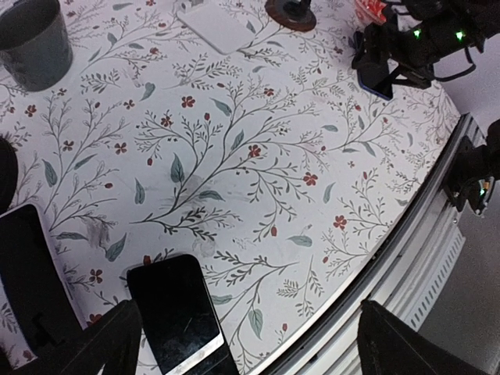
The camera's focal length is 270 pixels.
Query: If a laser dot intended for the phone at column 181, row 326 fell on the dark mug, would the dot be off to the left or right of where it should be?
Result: left
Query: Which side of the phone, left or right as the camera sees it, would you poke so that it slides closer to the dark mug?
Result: right
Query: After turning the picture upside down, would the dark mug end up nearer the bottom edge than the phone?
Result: yes
